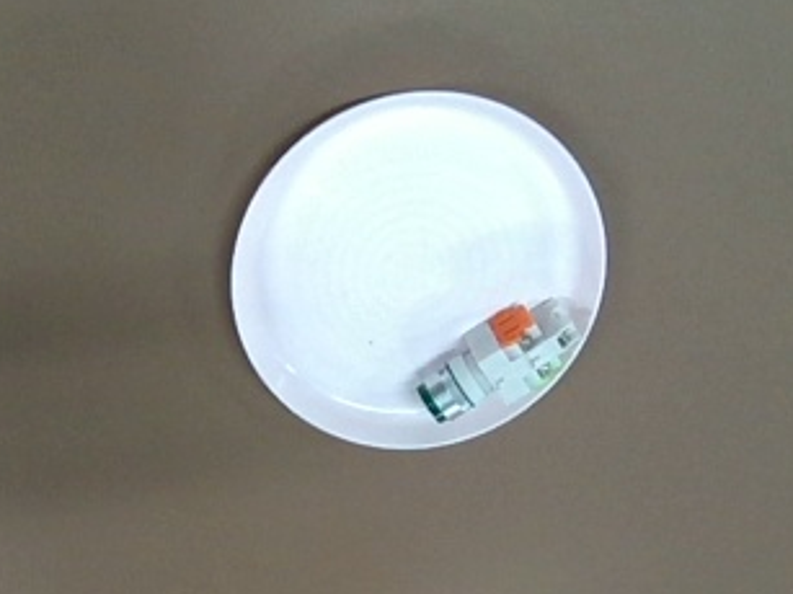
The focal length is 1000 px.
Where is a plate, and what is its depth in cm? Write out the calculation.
Position in the image: (430, 210)
Edge pixels: (233, 269), (603, 269)
Size in pixels = 603 − 233 = 370 px
Real size ≈ 18.5 cm
Distance from the camera = focal length × real size / size in pixels = 1000 × 18.5 / 370 = 50.0 cm
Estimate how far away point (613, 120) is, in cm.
47.5
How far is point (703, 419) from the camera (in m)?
0.551
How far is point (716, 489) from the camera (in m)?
0.572
